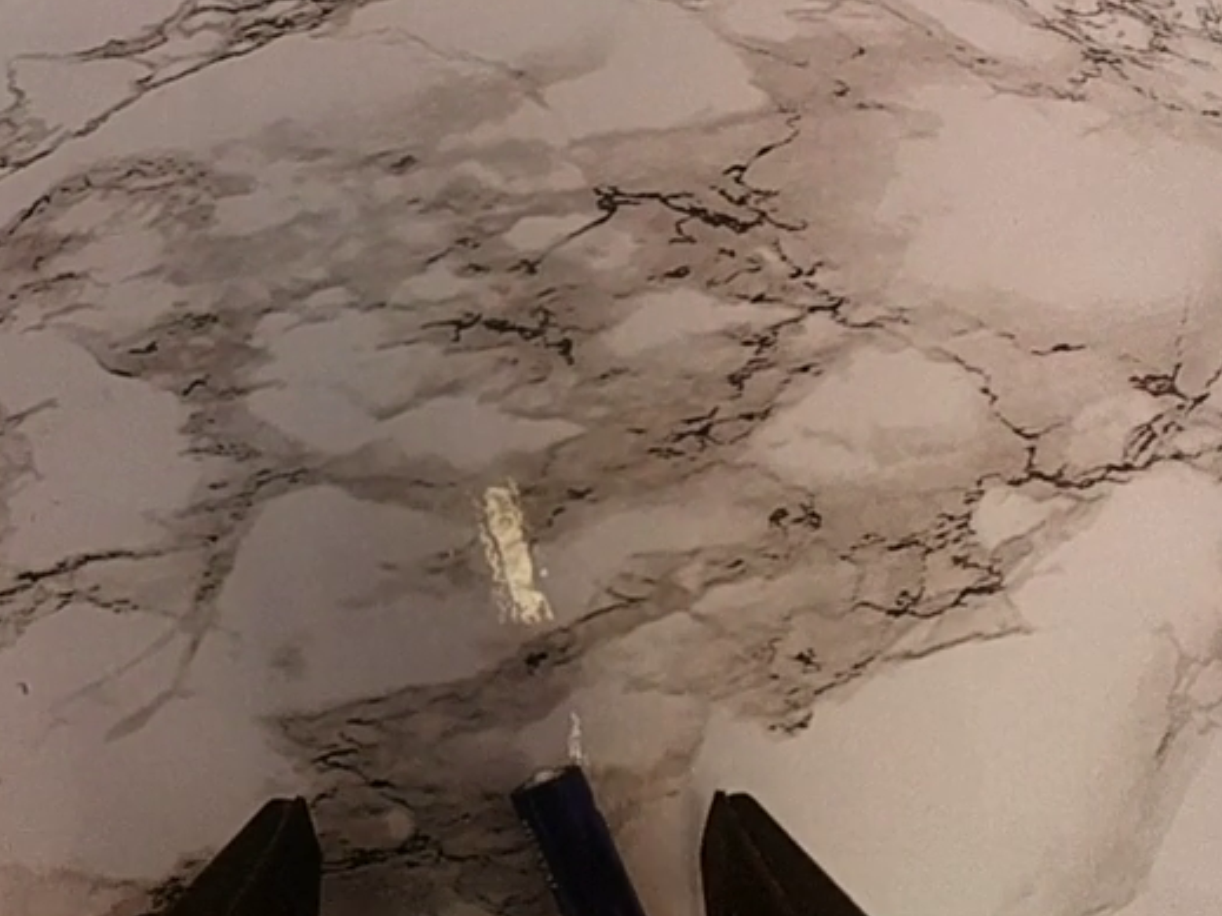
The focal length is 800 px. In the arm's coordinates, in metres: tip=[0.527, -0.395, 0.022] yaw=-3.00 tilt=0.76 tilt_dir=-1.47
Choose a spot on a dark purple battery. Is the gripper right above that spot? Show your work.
Dark purple battery: pixel (599, 905)
Where the gripper would land: (509, 831)
Error right in the picture ≈ 0.012 m
Error up in the picture ≈ -0.010 m
Picture right, in the arm's axes = (cos(yaw), sin(yaw)) = (cos(-3.00), sin(-3.00)) = (-0.990, -0.141)
Picture up, in the arm's axes = (-sin(yaw), cos(yaw)) = (0.141, -0.990)
Move = error right * picture right + error up * picture up = 0.012 * (-0.990, -0.141) + (-0.010) * (0.141, -0.990) = (-0.013, 0.008) m
Target = tip + move = (0.527, -0.395) + (-0.013, 0.008) = (0.514, -0.387) m
Distance to move = sqrt((-0.013)^2 + 0.008^2) = 0.015 m
Lined up (within 0.02 m)? 0.015 < 0.02, so yes
